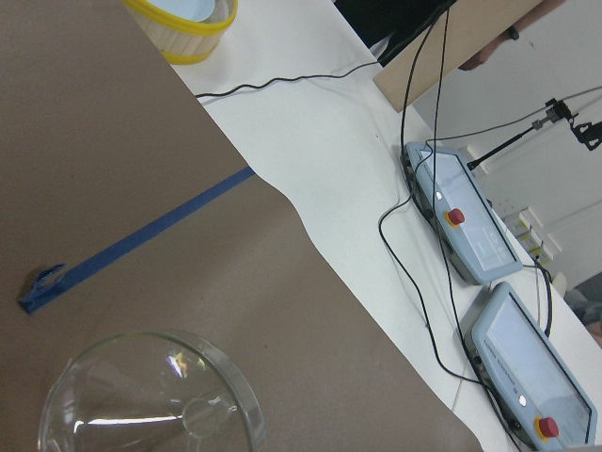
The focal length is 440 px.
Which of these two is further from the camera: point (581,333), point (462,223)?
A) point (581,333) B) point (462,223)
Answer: A
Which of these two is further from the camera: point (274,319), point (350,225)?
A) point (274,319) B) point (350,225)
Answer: B
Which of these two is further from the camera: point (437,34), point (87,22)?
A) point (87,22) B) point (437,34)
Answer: B
